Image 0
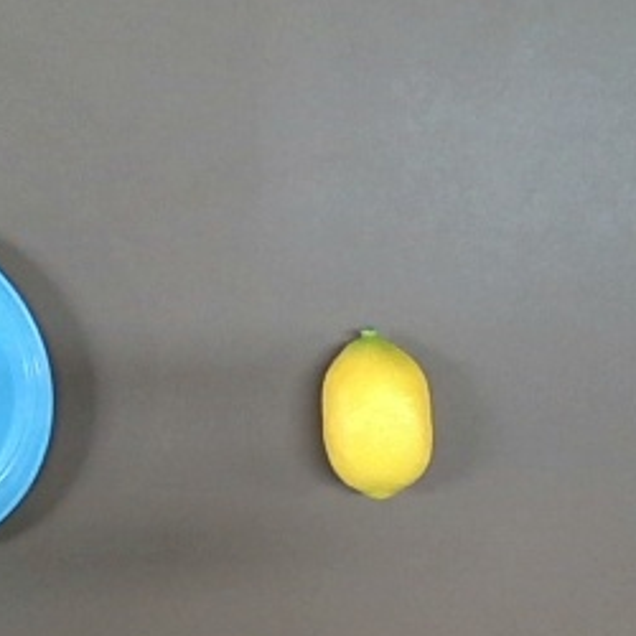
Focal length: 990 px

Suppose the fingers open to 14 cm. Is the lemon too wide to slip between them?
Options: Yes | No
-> No
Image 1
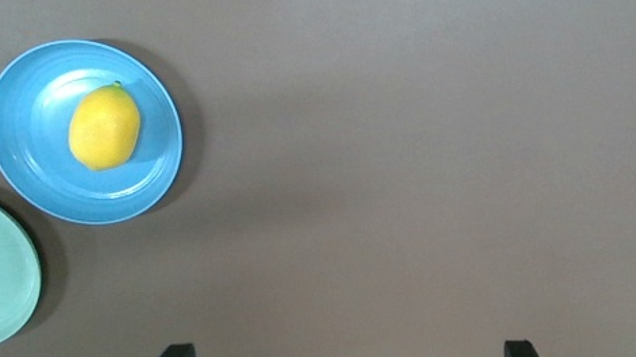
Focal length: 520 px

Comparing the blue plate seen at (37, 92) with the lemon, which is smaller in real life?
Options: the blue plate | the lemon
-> the lemon
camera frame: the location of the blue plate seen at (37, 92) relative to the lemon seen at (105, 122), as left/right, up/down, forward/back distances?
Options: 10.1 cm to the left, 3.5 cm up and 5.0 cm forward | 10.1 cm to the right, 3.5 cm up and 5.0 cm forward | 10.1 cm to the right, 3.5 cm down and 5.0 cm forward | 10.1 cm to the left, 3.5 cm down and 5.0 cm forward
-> 10.1 cm to the left, 3.5 cm up and 5.0 cm forward
